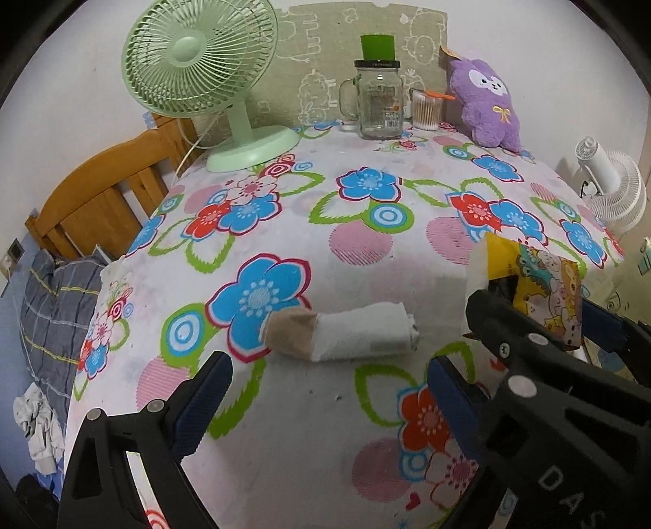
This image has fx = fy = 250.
> Which object, the spot at x=155, y=173 or the purple plush toy at x=486, y=102, has more distance to the camera?
The spot at x=155, y=173 sits farther back.
> What depth does the camera see the spot at x=265, y=223 at?
Depth: 9.5 inches.
> how far past the spot at x=478, y=355 is the spot at x=243, y=328, depth-wise
by 1.3 inches
> What's the distance from my viewpoint to the spot at x=489, y=343?
Estimated at 2.9 inches.
> How far back from the lens is the spot at x=237, y=335?
6.5 inches.
> What's the distance to the spot at x=347, y=167 from the camera position?
That's 11.8 inches.
